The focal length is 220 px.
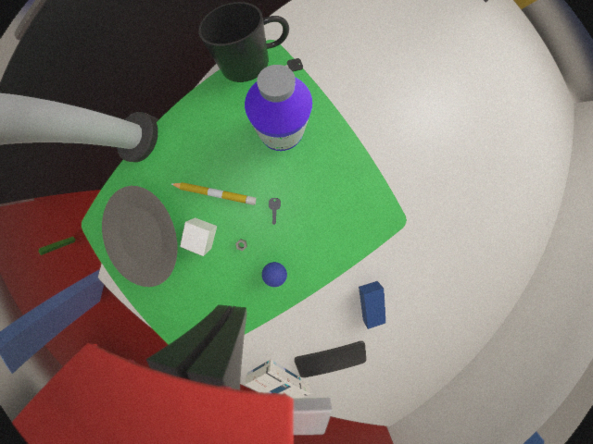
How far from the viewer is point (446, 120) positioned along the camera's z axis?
31.4 centimetres

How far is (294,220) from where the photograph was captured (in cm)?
33.6

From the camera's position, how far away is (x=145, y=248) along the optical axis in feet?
1.078

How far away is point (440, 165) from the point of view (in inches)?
12.97

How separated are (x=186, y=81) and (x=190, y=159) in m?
0.610

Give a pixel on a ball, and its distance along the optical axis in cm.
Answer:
(274,274), 31.0 cm

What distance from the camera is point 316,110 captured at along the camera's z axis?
30.6 centimetres

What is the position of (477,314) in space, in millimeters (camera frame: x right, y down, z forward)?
(492, 250, 405)

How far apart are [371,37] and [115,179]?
549 mm

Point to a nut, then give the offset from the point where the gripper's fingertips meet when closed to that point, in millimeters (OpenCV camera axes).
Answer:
[239, 247], offset (-52, -12, 214)

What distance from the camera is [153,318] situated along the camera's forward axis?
14.19 inches

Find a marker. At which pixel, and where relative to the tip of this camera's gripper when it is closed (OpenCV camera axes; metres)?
[216, 193], offset (-0.083, -0.095, 0.191)

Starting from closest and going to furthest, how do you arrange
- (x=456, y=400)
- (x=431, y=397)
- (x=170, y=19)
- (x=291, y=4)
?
(x=291, y=4)
(x=170, y=19)
(x=456, y=400)
(x=431, y=397)

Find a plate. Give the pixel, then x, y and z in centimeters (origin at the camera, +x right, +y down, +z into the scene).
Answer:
(139, 236), at (-28.7, 2.6, 32.4)

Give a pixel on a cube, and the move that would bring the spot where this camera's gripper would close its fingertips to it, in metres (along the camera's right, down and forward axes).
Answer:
(197, 236), offset (-0.105, -0.031, 0.173)

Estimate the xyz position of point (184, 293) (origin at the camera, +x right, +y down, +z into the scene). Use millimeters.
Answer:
(-208, 134, 351)

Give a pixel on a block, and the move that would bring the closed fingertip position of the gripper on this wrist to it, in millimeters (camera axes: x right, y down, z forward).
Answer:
(372,304), offset (169, 90, 218)

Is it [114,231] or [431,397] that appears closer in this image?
[114,231]

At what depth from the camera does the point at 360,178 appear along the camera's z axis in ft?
1.076

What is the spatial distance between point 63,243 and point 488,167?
7.915 feet

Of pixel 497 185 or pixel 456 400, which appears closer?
pixel 497 185

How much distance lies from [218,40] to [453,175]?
469 millimetres

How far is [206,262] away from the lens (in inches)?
13.46
